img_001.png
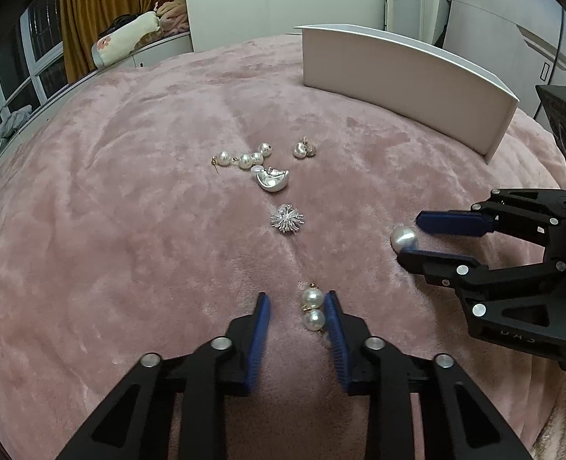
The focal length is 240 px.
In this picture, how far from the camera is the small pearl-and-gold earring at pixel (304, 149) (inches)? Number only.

7.4

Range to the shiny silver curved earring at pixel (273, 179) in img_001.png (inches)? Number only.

6.6

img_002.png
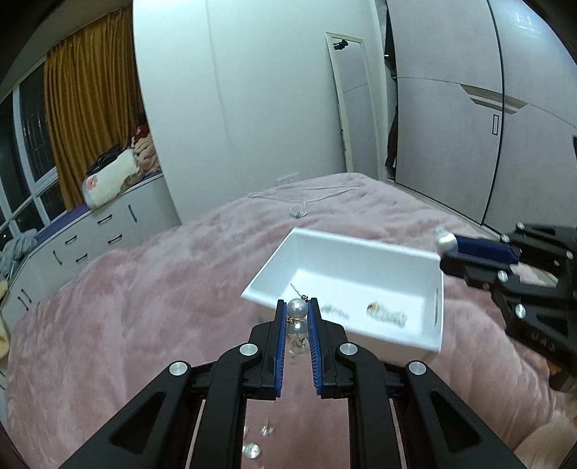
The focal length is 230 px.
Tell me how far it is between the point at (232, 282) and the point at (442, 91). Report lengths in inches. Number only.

68.6

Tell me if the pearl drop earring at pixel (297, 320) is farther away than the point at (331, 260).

No.

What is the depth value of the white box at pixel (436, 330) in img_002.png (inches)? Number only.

9.3

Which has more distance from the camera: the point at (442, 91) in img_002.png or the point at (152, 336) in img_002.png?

point at (442, 91) in img_002.png

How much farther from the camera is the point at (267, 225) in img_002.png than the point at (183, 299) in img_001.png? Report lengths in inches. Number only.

19.8

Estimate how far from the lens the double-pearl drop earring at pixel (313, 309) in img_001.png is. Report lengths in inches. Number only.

4.5

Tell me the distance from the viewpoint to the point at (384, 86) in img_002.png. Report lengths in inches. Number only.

57.6

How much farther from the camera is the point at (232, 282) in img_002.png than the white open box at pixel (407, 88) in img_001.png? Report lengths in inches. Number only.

9.6

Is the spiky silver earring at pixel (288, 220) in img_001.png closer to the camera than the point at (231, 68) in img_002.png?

Yes.

